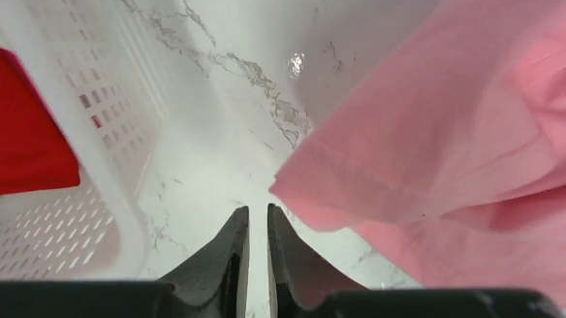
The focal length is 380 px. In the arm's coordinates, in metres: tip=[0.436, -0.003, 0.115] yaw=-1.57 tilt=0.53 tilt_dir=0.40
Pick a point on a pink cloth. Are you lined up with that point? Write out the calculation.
Pink cloth: at (440, 160)
Spot straight below the gripper: (295, 134)
Offset right in the picture ≈ 0.085 m
Offset up in the picture ≈ -0.005 m
Picture right, in the arm's axes = (cos(yaw), sin(yaw)) = (cos(-1.57), sin(-1.57)) = (0.001, -1.000)
Picture up, in the arm's axes = (-sin(yaw), cos(yaw)) = (1.000, 0.001)
Move = offset right × picture right + offset up × picture up = 0.085 × (0.001, -1.000) + (-0.005) × (1.000, 0.001) = (-0.005, -0.085) m
Target = tip + move = (0.436, -0.003) + (-0.005, -0.085) = (0.431, -0.088) m
Length of the move = √((-0.005)² + (-0.085)²) = 0.085 m
Lined up (within 0.02 m)? 0.085 ≥ 0.02, so no
